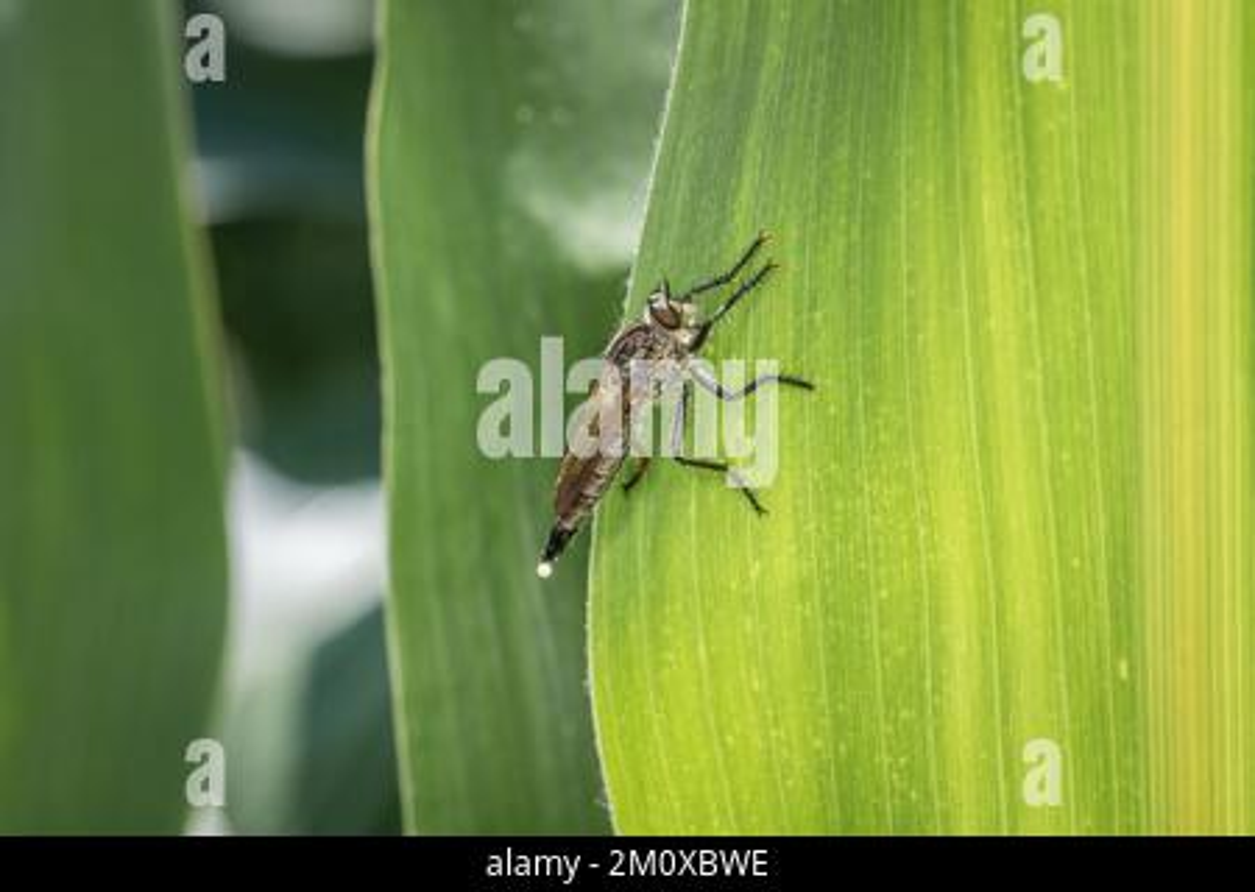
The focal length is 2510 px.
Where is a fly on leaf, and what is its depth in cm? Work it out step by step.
Location: (642, 386)
Endpoints: (536, 572), (765, 235)
Size in pixels = sqrt((765 - 536)^2 + (572 - 235)^2) = 407 px
True size ≈ 2.9 cm
Depth = focal length * true size / size in pixels = 2510 * 2.9 / 407 = 17.9 cm
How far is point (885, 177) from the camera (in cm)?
15.9
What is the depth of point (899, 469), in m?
0.162
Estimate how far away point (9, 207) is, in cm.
19.7
